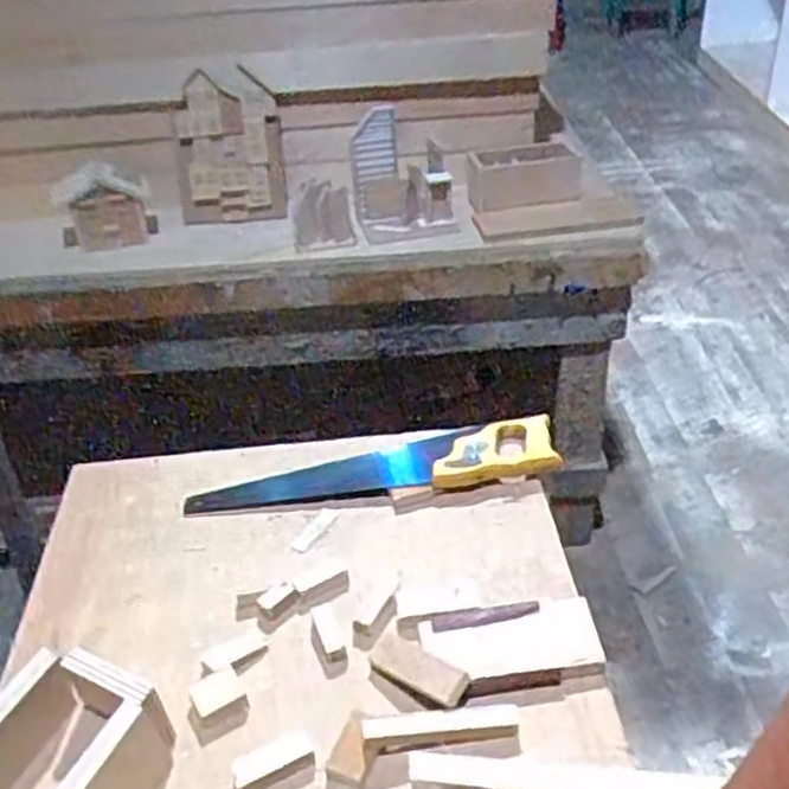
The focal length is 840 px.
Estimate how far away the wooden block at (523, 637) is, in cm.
72.8
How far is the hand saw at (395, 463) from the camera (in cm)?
92.9
